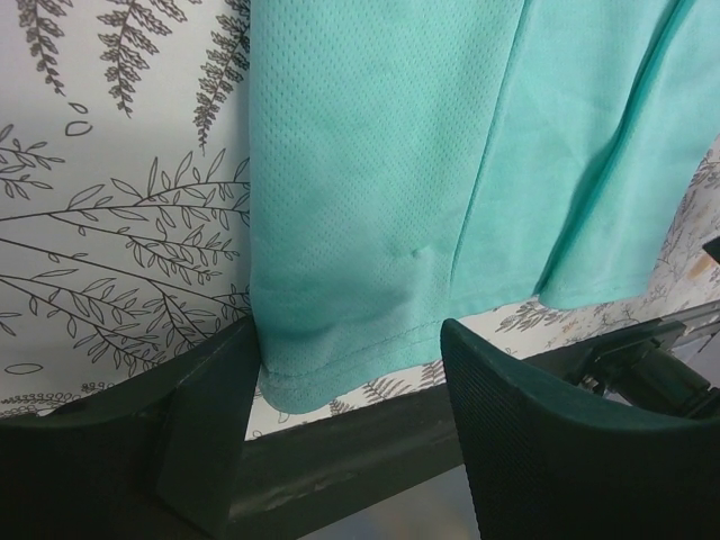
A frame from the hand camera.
Does the direction the gripper faces take it within 30 millimetres of the cloth at pixel (461, 156)? Format: JSON Answer: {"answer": false}
